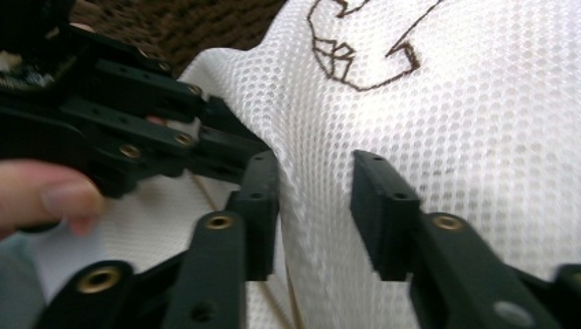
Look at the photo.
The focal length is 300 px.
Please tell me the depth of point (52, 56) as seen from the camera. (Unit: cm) 11.1 centimeters.
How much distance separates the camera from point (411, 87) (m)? 0.119 meters.
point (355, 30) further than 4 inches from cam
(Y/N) Y.
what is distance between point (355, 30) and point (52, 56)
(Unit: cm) 12.6 centimeters.
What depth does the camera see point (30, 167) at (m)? 0.102 meters.
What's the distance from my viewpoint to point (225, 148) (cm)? 12.6 centimeters.
